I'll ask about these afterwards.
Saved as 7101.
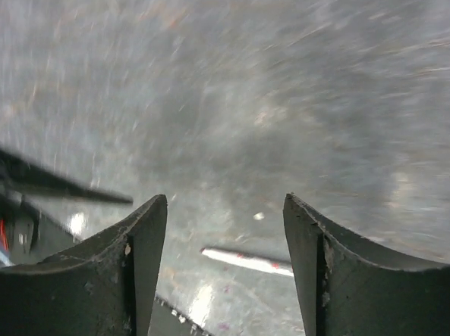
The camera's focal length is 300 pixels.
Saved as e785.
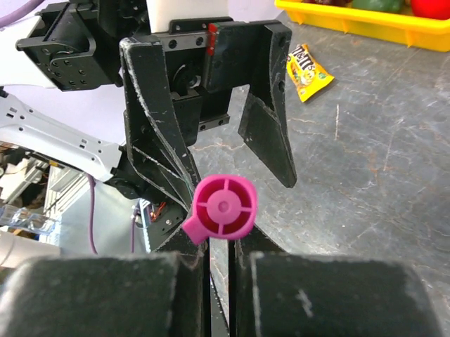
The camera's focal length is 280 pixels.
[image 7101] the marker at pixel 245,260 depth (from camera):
29.5 centimeters
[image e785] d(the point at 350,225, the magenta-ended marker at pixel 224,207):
33.3 centimeters
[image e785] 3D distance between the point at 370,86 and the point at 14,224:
95.3 centimeters
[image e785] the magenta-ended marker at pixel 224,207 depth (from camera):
8.0 centimeters
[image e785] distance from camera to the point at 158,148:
19.6 centimeters
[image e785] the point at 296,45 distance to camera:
58.2 centimeters
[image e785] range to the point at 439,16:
37.4 centimeters
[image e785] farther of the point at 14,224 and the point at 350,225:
the point at 14,224
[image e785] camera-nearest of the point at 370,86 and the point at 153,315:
the point at 153,315
